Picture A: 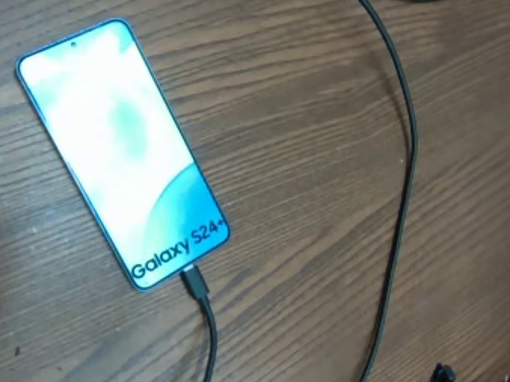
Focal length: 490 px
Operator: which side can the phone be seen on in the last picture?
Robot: left
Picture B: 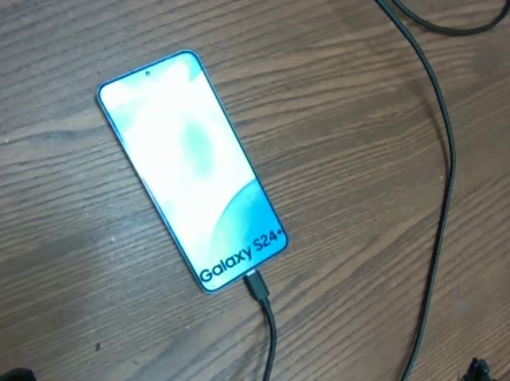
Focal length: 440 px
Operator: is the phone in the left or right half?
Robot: left
